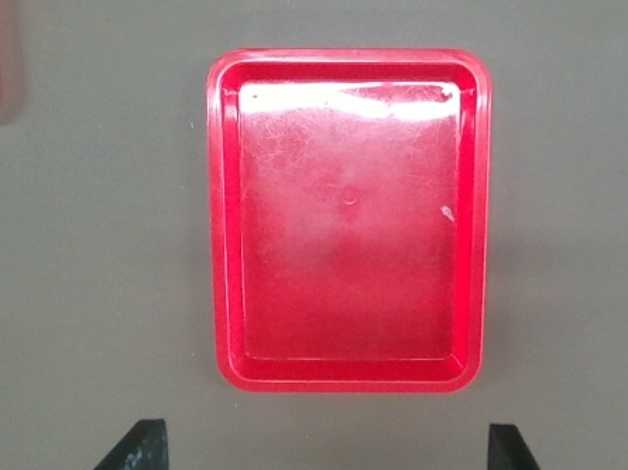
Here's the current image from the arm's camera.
Operator: Along the gripper's pointing direction, how far is the fingertip plane from the red tray at (347, 155)?
Robot: 39.1 centimetres
